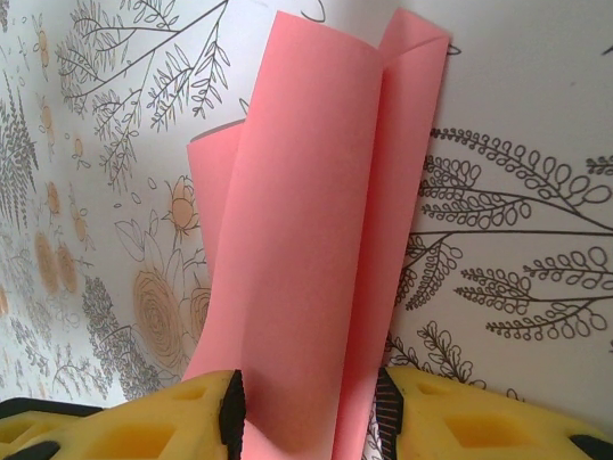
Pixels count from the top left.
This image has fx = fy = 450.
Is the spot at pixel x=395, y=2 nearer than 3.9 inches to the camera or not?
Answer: Yes.
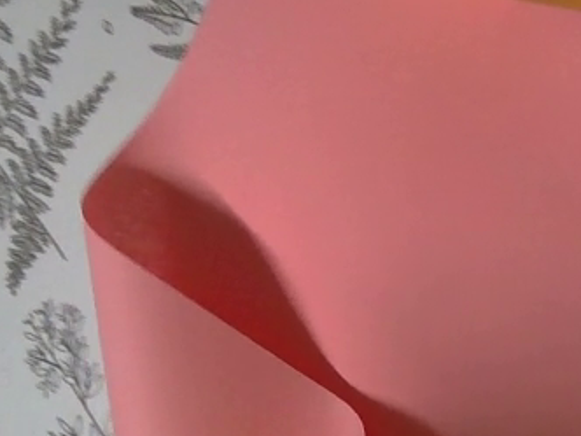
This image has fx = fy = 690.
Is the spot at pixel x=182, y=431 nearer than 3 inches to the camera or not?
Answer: No.
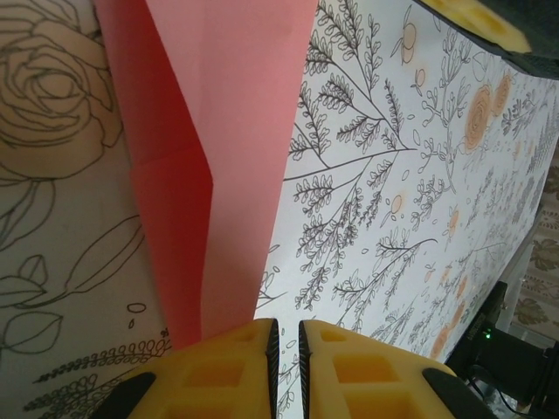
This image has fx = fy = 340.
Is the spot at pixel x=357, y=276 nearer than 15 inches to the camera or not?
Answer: Yes.
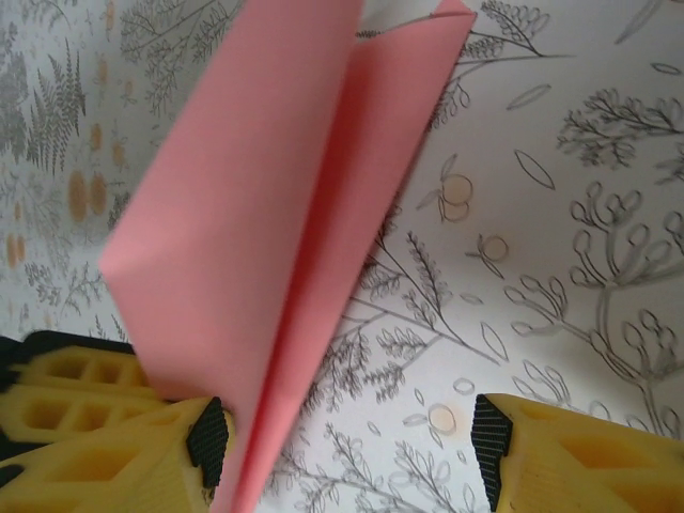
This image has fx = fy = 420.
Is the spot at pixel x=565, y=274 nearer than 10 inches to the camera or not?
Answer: Yes.
